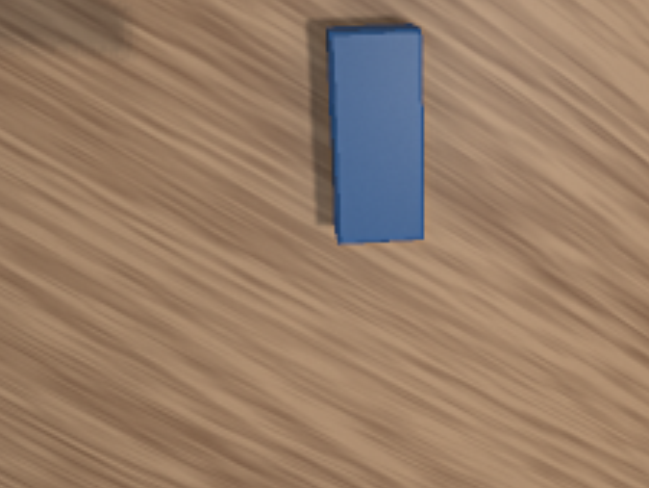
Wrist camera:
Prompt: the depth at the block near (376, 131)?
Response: 0.327 meters

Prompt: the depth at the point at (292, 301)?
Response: 0.380 meters

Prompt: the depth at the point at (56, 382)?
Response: 0.389 meters

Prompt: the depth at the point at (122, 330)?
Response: 0.380 meters

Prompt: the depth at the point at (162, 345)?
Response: 0.384 meters

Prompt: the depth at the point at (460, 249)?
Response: 0.376 meters

